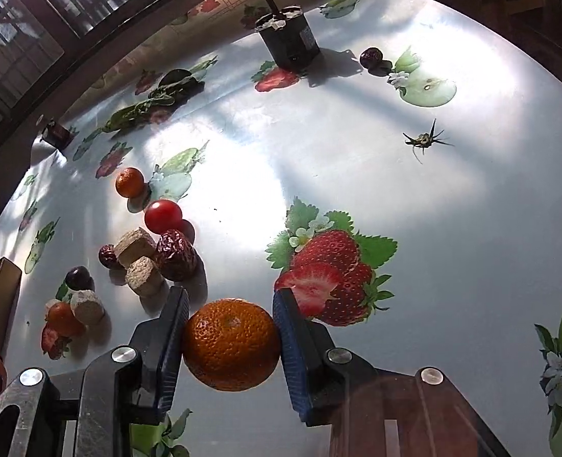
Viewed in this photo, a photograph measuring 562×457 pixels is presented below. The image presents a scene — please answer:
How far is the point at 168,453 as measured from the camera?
0.473ft

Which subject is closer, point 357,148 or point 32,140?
point 357,148

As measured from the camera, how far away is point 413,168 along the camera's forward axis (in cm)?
19.3

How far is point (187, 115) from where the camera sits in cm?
37.6

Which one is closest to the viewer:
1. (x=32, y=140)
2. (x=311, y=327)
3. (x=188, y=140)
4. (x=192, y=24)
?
(x=311, y=327)

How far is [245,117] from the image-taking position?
0.312 meters

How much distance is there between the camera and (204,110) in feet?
1.187

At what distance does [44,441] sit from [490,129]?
0.259 metres

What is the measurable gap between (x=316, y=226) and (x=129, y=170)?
0.216 metres

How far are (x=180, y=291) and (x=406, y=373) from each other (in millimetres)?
110

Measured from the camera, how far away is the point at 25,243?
40.6 cm

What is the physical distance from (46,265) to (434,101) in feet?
1.518

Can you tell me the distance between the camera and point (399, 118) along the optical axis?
222mm

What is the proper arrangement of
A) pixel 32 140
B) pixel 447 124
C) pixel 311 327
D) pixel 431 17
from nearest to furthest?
pixel 311 327 < pixel 447 124 < pixel 431 17 < pixel 32 140

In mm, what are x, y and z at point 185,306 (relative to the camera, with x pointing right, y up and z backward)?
(-35, -29, -110)

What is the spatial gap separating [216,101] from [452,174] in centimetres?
29.4

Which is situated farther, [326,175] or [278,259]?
[326,175]

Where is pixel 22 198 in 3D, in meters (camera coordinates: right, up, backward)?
(-0.604, 0.066, -0.552)

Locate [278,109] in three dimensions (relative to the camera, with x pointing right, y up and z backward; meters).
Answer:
(0.001, 0.118, -0.295)

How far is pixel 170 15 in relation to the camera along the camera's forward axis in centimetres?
97.8

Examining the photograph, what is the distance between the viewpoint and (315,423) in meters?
0.070

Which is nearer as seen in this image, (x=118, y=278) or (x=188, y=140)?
(x=118, y=278)
